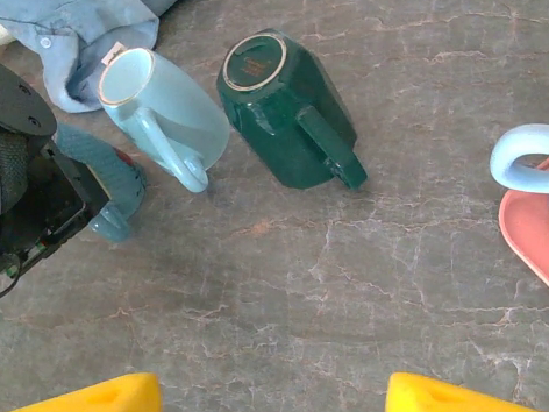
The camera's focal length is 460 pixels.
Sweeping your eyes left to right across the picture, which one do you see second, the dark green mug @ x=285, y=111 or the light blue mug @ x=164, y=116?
The dark green mug.
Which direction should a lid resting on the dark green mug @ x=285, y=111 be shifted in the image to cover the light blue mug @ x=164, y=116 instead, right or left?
Left.
